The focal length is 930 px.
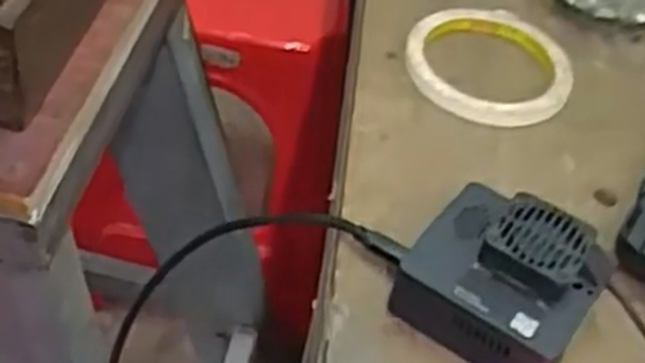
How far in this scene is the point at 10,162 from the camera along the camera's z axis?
51.0 cm

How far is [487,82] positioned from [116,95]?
0.23 m

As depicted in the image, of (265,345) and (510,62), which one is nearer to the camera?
(510,62)

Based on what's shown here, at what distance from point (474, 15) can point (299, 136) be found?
1.470ft

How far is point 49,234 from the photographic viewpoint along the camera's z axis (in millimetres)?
540

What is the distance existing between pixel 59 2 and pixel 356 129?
191mm

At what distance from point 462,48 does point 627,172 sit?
0.12 meters

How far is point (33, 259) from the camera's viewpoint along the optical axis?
53.7 cm

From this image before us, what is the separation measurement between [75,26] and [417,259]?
260 millimetres

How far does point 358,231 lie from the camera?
45.3cm

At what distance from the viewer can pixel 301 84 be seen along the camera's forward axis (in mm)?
980

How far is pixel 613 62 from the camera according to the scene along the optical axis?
22.91 inches

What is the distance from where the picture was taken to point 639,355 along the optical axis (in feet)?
1.43

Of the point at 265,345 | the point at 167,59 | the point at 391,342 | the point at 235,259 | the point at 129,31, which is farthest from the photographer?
the point at 265,345

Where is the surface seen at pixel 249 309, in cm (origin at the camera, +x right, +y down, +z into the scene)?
(-8.1, 14.1, 102.3)

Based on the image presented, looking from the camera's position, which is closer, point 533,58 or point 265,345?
point 533,58

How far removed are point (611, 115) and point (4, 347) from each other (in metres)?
0.40

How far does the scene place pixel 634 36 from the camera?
0.60m

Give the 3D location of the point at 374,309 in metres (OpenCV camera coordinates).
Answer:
(0.024, 0.059, 0.429)

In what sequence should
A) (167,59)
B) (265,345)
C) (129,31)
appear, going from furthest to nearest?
1. (265,345)
2. (167,59)
3. (129,31)

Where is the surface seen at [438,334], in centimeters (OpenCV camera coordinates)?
(5.1, 6.7, 41.7)

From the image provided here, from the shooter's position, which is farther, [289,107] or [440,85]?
[289,107]

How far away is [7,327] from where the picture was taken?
57.9 centimetres
